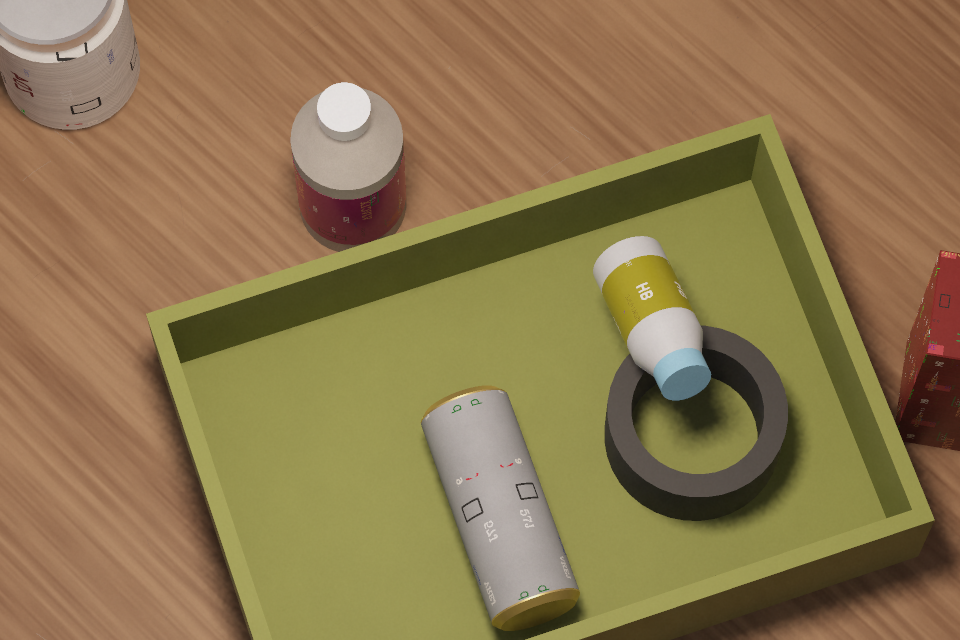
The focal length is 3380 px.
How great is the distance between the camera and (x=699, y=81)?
6.743 ft

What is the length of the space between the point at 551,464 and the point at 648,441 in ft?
0.19

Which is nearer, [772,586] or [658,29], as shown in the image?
[772,586]

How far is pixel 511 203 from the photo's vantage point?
194.8 centimetres

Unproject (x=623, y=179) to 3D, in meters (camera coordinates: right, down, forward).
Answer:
(0.083, -0.081, 1.956)

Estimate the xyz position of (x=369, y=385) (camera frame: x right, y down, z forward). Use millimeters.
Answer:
(-65, 39, 1986)

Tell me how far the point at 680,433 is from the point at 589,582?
105mm

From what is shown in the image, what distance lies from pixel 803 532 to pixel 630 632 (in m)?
0.14

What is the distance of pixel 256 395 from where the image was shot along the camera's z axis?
198.4 centimetres

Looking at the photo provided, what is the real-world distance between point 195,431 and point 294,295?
0.346ft

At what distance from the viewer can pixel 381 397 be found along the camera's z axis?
1.98m

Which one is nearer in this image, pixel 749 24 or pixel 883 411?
pixel 883 411

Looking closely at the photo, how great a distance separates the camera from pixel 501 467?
1.92 m

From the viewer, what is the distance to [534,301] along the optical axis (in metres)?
2.00

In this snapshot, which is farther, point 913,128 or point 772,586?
point 913,128

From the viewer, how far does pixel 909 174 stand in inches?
80.11

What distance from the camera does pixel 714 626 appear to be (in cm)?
194.1
